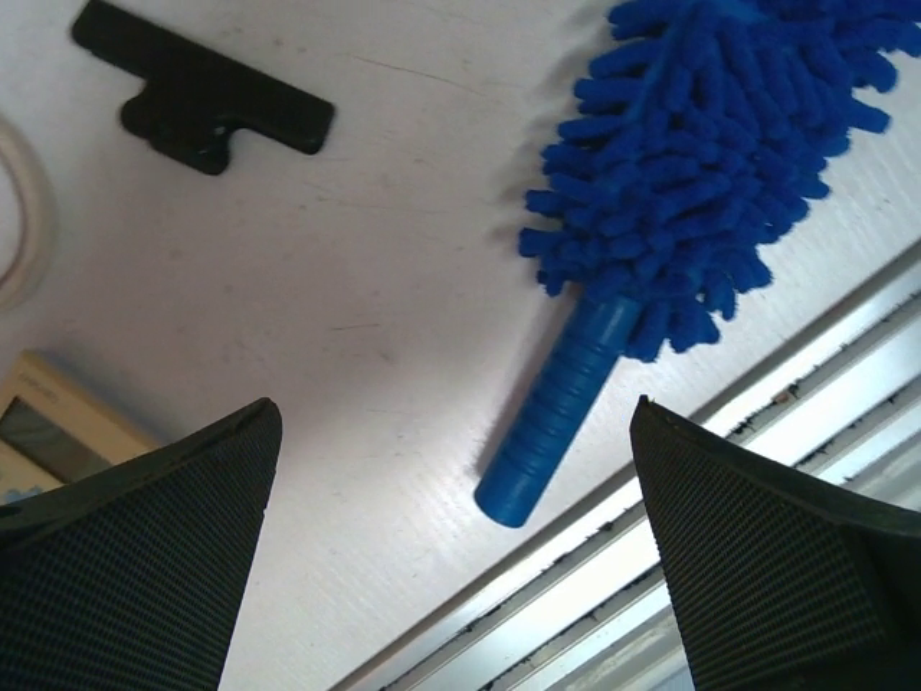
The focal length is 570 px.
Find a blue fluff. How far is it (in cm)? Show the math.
Position in the image: (688, 164)
Edges: (608, 53), (808, 204)
Size in the image = sqrt((808 - 608)^2 + (204 - 53)^2) = 251 px
Actual size: about 8.6 cm
Distance = focal length * actual size / size in the image = 570 * 8.6 / 251 = 19.5 cm
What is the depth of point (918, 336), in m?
0.223
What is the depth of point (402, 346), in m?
0.235
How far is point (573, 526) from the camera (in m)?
0.247
